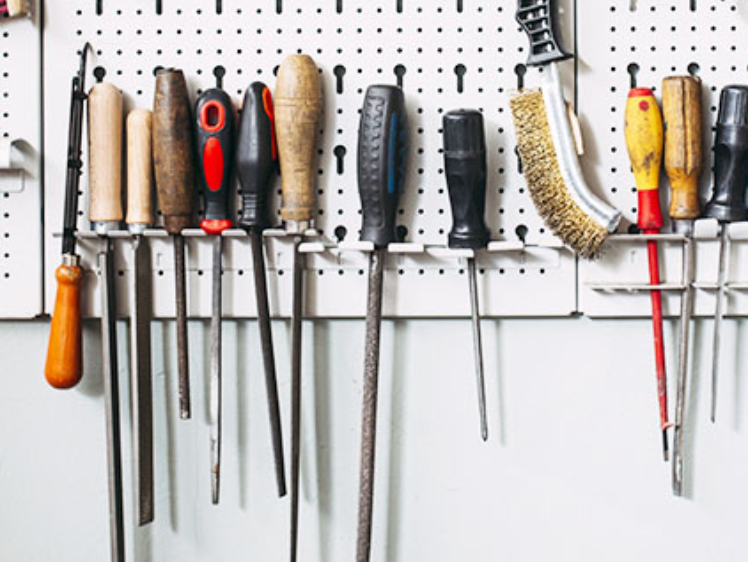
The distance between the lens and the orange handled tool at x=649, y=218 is 33.6 in.
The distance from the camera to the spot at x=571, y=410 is 35.2 in.
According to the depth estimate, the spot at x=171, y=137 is 33.2 in from the camera.
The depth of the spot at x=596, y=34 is 34.5 in.
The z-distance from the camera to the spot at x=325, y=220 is 34.5 in.
